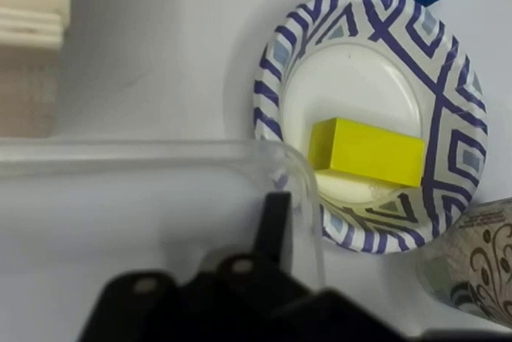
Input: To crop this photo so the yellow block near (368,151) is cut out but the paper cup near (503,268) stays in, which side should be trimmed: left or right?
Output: left
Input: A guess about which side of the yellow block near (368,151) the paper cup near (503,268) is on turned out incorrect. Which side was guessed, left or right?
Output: left
